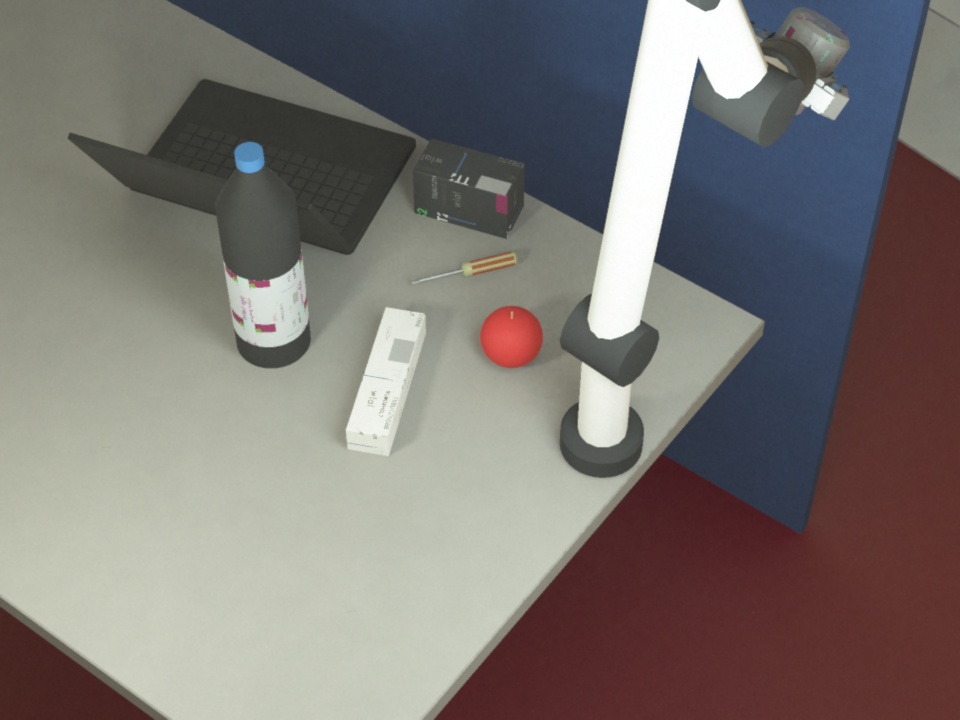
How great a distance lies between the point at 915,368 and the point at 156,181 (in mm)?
1449

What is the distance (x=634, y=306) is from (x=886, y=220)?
1.576 m

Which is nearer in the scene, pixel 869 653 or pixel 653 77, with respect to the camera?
pixel 653 77

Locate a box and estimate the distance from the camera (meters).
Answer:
(468, 188), 2.322 meters

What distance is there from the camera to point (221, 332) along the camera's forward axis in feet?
7.458

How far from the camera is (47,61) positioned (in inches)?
101.22

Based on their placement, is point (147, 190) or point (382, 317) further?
point (147, 190)

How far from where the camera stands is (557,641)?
287.2 cm

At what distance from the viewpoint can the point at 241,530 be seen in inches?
82.52

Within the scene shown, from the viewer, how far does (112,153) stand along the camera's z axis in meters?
2.226

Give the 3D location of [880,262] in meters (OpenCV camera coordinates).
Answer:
(0.700, -0.170, 3.350)

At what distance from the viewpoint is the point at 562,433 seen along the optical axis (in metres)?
2.138

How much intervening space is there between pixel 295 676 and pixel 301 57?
1300 millimetres

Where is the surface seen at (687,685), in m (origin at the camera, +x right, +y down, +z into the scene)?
(0.306, 0.480, 2.825)

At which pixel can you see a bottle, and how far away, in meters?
[263, 262], 2.095 meters

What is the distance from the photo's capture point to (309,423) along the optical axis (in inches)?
86.15

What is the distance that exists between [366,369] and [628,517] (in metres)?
0.930

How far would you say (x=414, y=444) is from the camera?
7.117 feet

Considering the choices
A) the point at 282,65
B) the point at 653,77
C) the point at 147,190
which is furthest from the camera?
the point at 282,65
